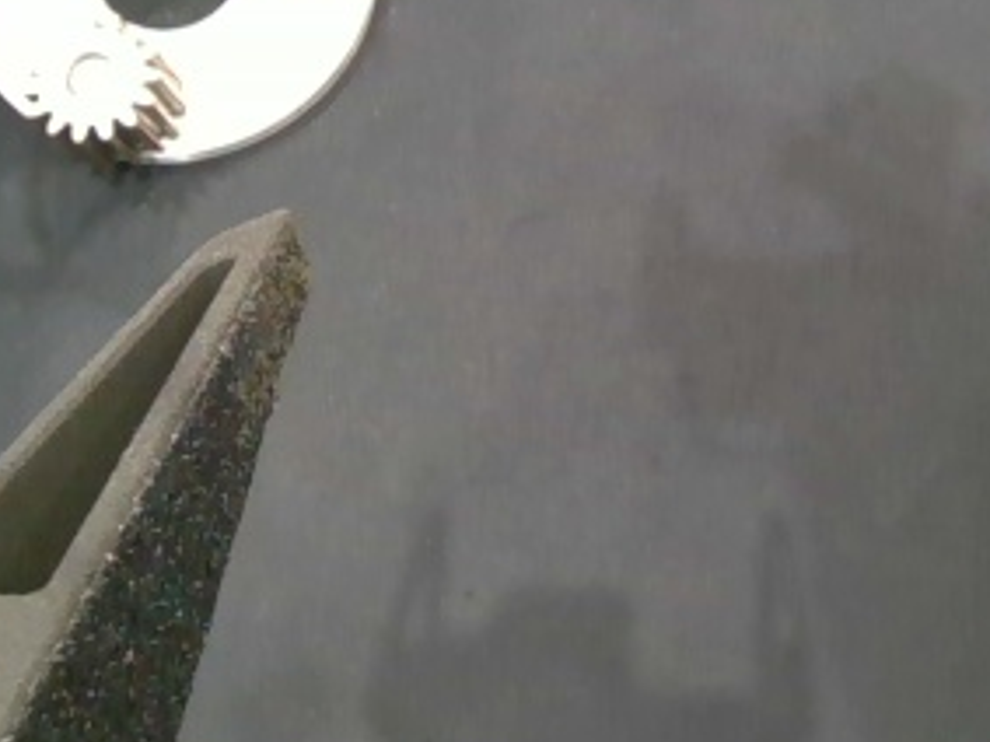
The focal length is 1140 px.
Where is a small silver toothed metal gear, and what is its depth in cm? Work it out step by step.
Pixel: (106, 103)
Edge pixels: (63, 56), (155, 148)
Size in pixels = sqrt((155 - 63)^2 + (148 - 56)^2) = 130 px
True size: about 4.4 cm
Depth = focal length * true size / size in pixels = 1140 * 4.4 / 130 = 38.6 cm
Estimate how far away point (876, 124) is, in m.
0.389
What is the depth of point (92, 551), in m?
0.080
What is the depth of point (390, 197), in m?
0.374
